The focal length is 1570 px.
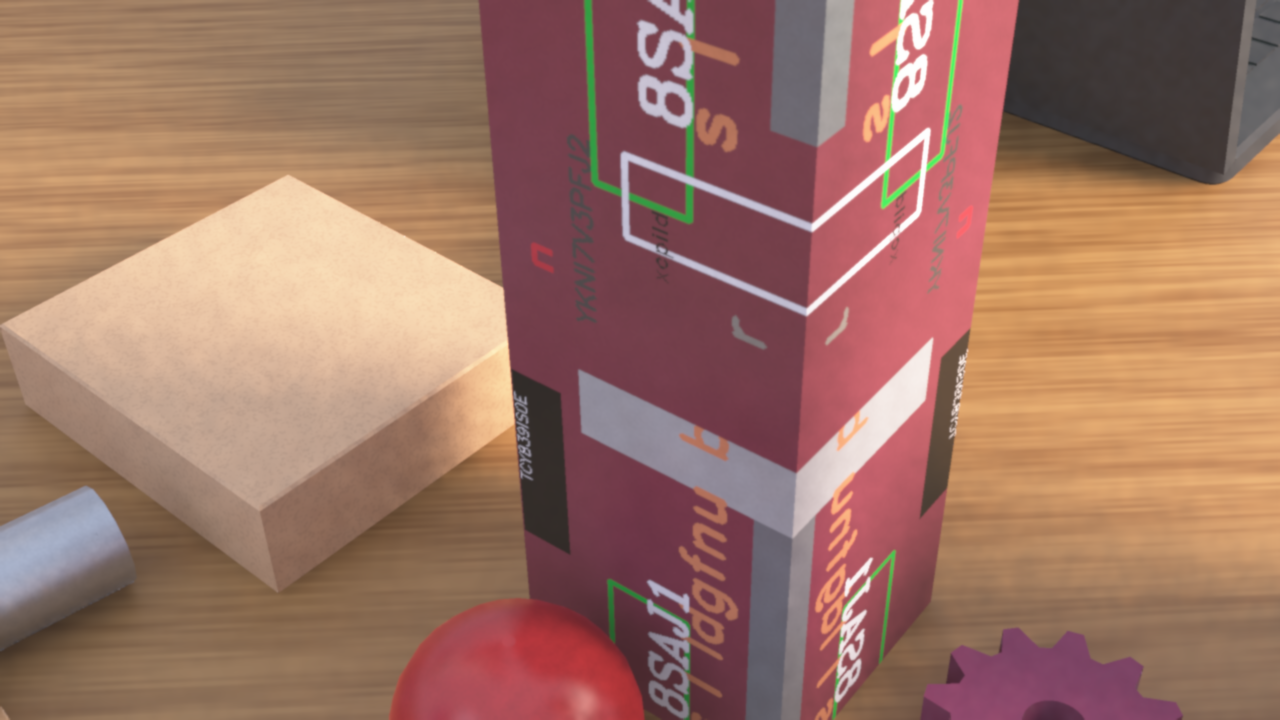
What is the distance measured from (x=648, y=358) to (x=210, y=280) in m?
0.198

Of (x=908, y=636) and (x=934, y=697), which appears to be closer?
(x=934, y=697)

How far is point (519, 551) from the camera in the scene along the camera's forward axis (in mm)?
405

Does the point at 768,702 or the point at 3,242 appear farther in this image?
the point at 3,242

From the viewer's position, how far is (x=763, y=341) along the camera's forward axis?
10.82 inches

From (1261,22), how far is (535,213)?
0.413m

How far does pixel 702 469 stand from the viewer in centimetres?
30.4

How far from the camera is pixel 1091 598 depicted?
1.278 ft

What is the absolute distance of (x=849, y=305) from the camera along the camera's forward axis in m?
0.278

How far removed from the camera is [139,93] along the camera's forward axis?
23.57 inches

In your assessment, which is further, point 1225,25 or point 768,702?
point 1225,25

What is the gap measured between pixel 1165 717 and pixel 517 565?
159 millimetres

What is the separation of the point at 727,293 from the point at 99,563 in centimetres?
19.0

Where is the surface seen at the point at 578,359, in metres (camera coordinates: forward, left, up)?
(0.311, 0.012, 0.000)

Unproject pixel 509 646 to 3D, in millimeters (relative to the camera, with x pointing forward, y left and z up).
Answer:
(310, 26, -57)

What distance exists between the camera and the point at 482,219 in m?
0.527

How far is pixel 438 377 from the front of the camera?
16.29 inches

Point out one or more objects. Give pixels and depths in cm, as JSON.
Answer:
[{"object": "box", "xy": [274, 373], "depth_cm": 41.6}]
